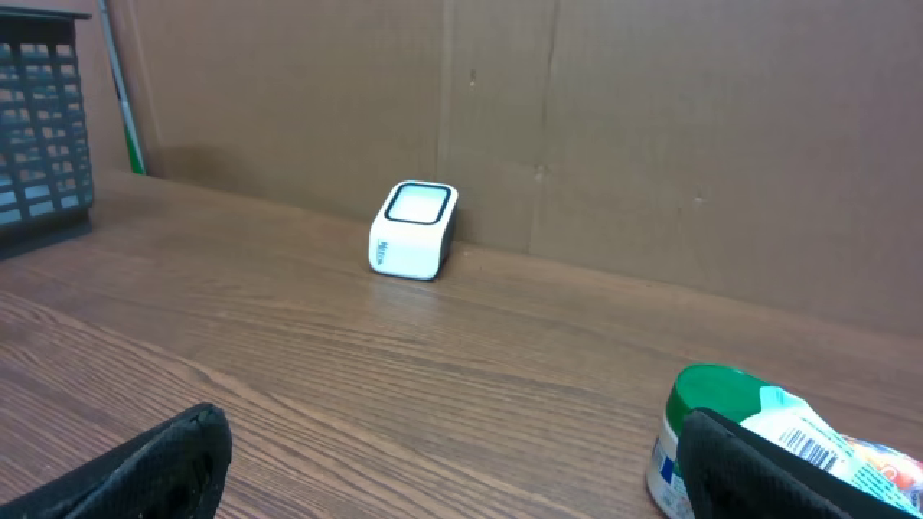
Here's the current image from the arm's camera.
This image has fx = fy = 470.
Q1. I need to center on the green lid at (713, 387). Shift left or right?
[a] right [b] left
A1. [a] right

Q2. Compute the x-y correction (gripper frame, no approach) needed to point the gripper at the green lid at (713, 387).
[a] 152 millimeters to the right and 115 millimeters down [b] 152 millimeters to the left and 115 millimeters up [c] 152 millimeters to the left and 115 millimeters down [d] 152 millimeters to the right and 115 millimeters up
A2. [a] 152 millimeters to the right and 115 millimeters down

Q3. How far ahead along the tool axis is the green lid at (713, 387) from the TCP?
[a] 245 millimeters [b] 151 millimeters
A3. [b] 151 millimeters

